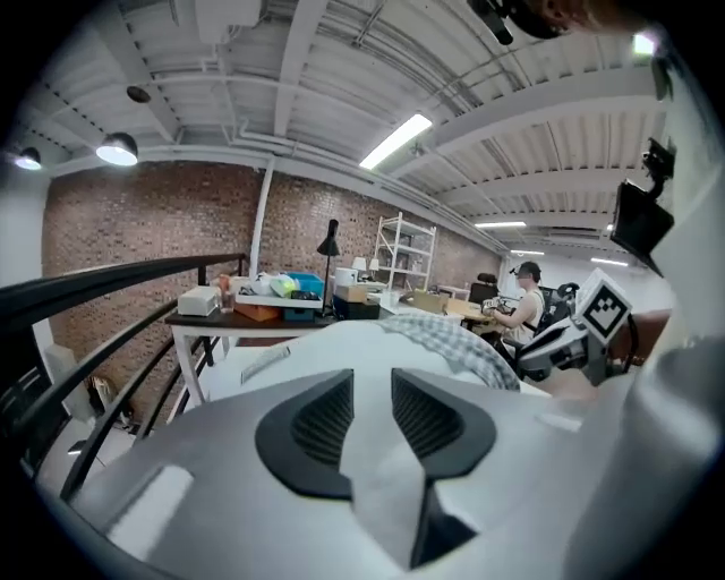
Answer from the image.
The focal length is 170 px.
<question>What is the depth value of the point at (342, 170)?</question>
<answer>276cm</answer>
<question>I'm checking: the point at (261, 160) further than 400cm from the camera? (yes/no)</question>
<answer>No</answer>
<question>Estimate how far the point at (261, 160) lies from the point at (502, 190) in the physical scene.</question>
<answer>416cm</answer>
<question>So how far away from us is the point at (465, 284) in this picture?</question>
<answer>500cm</answer>
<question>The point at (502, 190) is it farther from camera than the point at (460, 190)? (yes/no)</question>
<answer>No</answer>
